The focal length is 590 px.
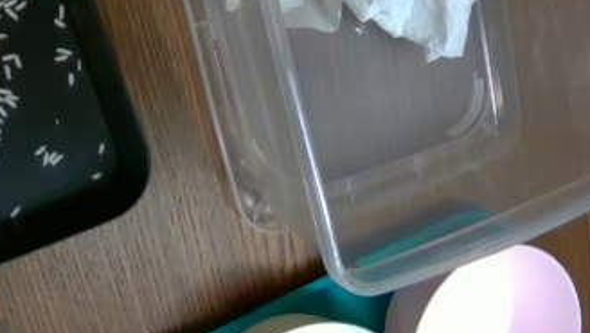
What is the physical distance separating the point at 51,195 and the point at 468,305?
0.262 metres

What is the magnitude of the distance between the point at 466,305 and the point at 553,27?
0.174m

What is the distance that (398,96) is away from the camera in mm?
347

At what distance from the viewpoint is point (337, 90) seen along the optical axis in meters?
0.330

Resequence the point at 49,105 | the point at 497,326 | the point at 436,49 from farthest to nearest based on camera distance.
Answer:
1. the point at 497,326
2. the point at 436,49
3. the point at 49,105

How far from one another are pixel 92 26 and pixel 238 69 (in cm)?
7.7

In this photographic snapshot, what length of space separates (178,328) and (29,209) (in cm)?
10.2

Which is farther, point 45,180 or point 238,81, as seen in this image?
point 238,81

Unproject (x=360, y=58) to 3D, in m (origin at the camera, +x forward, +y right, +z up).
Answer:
(0.334, 0.036, 0.061)

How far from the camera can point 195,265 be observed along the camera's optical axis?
1.021 feet

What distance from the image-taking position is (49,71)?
0.265 meters

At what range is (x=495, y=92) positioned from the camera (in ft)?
1.218

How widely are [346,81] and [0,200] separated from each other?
19.1 cm

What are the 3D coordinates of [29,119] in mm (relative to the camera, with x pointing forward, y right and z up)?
(264, -125, 22)

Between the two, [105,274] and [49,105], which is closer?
[49,105]

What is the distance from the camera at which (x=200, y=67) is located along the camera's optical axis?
29.8 cm

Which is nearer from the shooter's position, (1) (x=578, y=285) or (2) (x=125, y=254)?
(2) (x=125, y=254)

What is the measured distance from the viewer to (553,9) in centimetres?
32.4

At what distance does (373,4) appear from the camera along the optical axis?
26.9cm

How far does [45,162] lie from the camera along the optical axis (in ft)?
0.887

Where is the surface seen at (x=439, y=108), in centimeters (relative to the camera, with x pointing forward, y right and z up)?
(36.0, 8.6, 3.5)

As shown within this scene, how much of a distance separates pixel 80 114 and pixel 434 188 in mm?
212

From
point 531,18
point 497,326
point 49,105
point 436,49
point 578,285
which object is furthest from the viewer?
point 578,285
